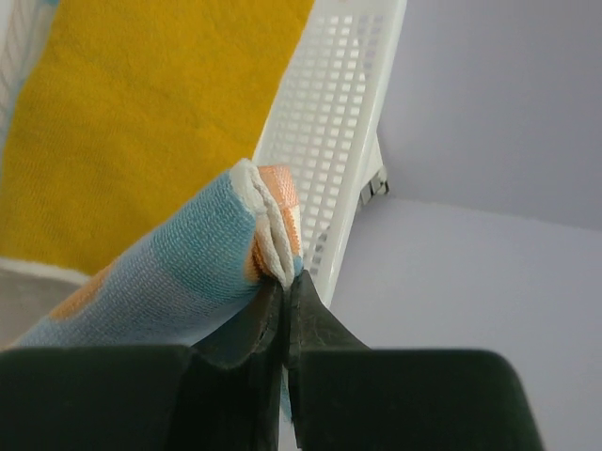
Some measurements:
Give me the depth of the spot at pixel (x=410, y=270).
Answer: I'd say 45.9 centimetres.
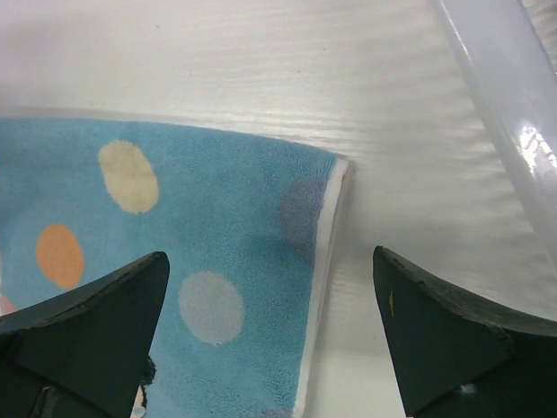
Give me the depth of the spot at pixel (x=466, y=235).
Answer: I'd say 16.5 centimetres.
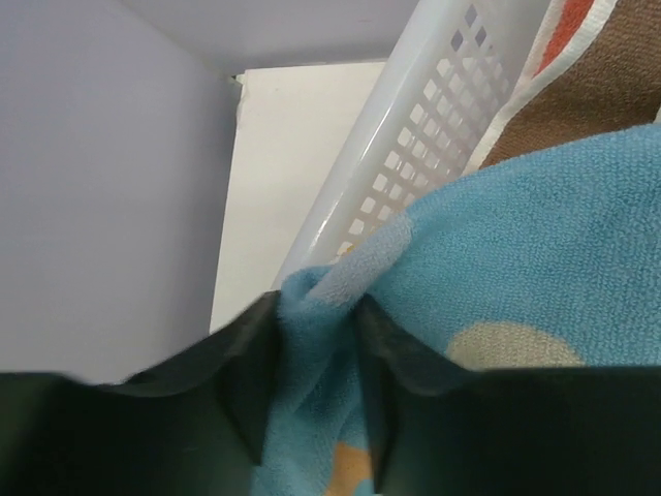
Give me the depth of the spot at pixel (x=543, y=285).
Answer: I'd say 11.6 centimetres.
